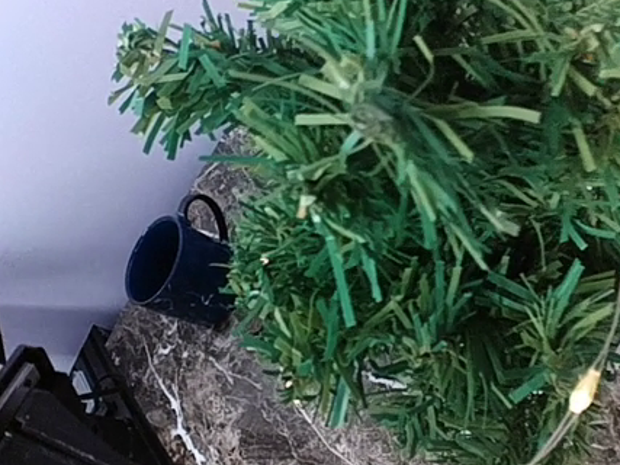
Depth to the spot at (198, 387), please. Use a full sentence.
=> The spot at (198, 387) lies at roughly 0.464 m from the camera.
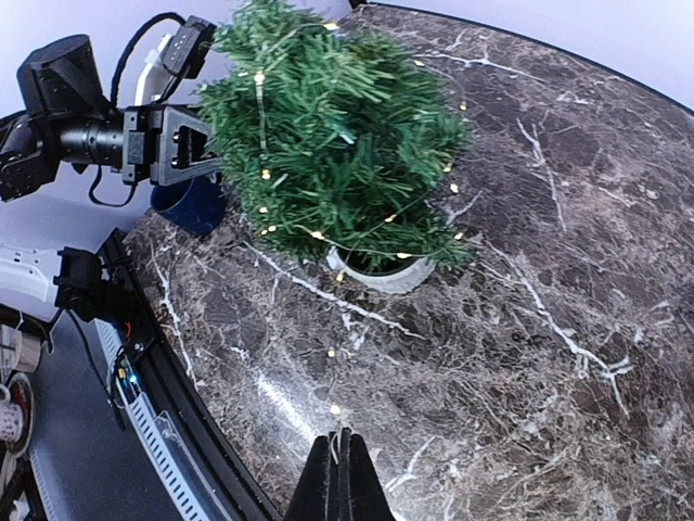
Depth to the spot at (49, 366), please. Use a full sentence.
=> The spot at (49, 366) lies at roughly 0.594 m from the camera.
